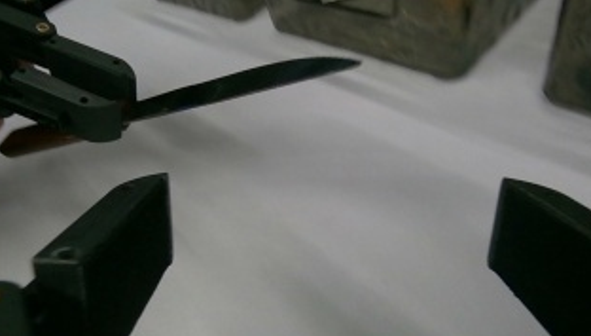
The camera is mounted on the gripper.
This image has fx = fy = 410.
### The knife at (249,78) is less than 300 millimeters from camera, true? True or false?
True.

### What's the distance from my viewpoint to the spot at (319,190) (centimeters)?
Maybe 19.3 centimeters.

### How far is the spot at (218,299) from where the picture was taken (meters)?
Roughly 0.171 meters from the viewpoint.

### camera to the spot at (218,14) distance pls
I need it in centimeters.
Around 34.4 centimeters.

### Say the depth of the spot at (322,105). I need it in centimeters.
23.2 centimeters or so.

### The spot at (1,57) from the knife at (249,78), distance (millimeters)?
They're about 134 millimeters apart.

